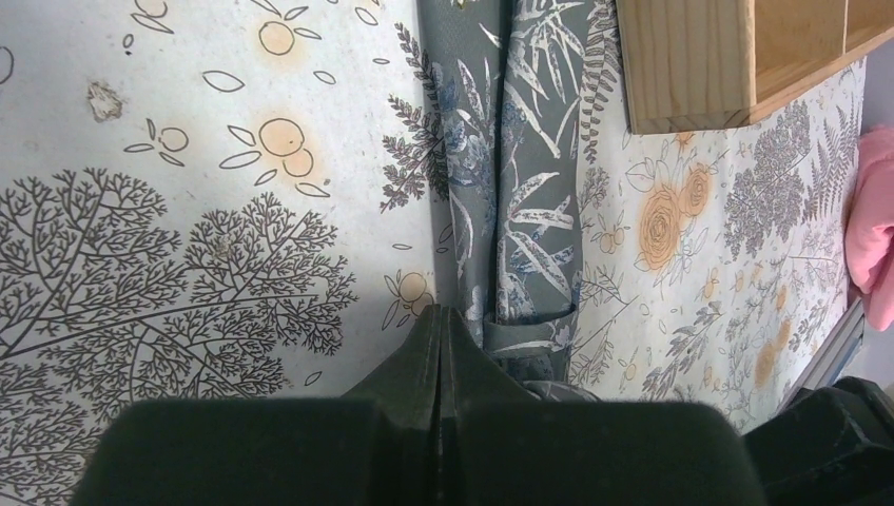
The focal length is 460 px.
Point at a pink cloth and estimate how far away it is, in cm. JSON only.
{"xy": [870, 226], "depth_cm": 43.1}
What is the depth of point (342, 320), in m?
0.13
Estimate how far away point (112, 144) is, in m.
0.10
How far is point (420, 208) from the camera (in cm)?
14.5
